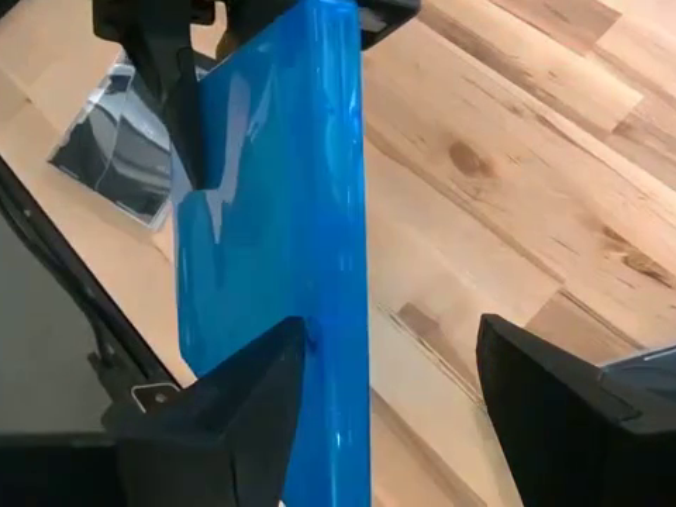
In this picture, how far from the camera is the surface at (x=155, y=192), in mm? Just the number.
360
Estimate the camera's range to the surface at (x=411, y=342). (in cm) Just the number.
29.1
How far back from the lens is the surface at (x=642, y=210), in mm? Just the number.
281
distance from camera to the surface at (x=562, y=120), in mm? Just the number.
308
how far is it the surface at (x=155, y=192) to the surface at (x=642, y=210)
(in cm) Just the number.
34.4
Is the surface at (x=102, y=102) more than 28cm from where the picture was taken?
yes
